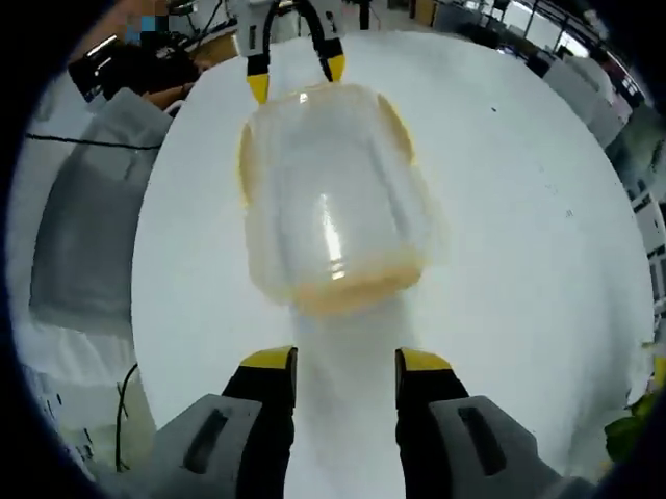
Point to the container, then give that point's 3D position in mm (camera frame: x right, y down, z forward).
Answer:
[328,198], at (-12, -52, 201)

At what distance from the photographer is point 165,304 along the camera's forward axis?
7.06 inches

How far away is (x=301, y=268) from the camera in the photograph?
0.597 feet

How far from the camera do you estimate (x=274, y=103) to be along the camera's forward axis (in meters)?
0.26

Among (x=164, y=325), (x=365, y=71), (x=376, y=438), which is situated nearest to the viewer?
(x=376, y=438)

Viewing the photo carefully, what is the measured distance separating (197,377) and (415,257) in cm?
23.5

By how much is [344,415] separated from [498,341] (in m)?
0.15

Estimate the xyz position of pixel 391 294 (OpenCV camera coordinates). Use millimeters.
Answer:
(40, 33, 170)

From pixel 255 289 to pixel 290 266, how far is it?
3.8 cm

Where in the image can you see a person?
(135,62)

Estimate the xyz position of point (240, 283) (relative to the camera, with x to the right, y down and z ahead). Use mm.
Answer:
(-90, 27, 182)

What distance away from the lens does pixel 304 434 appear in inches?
5.40

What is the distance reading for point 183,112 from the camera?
0.30 m

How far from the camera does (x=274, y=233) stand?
194 mm

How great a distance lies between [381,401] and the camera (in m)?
0.14

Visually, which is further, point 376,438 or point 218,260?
point 218,260

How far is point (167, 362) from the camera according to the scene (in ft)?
0.52

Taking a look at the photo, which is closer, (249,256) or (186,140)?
(249,256)

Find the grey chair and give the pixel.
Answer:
(83, 239)

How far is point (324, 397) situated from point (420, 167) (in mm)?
232
